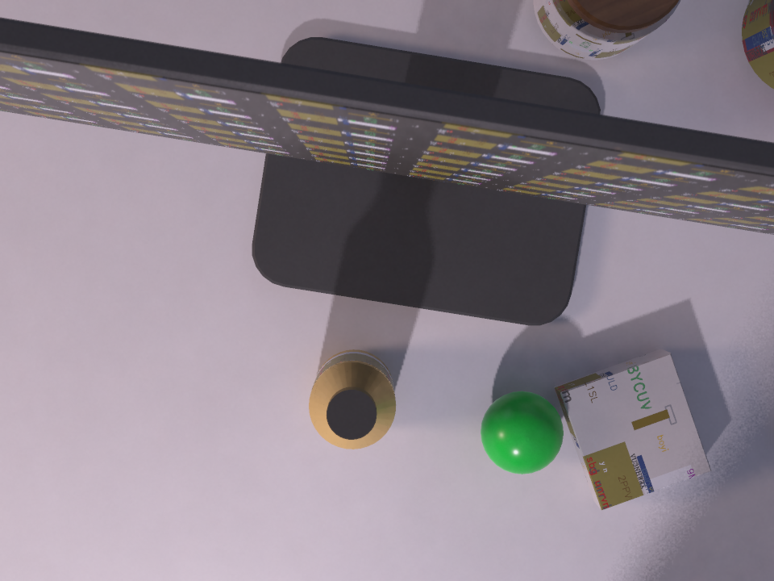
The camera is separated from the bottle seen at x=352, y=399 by 72 cm.
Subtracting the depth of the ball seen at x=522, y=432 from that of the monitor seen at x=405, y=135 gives -38 cm.
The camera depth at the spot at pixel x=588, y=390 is 81 cm.
